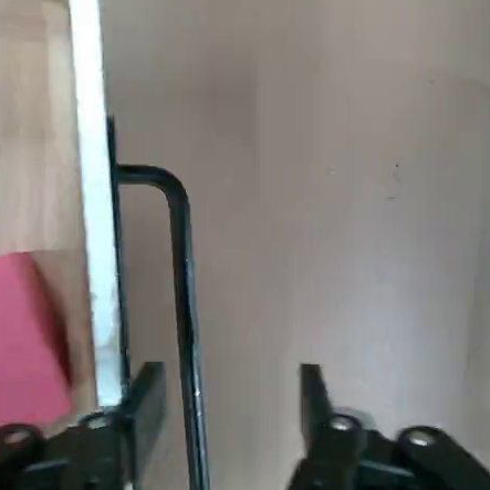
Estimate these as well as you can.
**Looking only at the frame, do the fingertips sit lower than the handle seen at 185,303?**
yes

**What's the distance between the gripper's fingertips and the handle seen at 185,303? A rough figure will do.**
about 6 cm

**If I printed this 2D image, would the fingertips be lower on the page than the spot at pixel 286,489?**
no

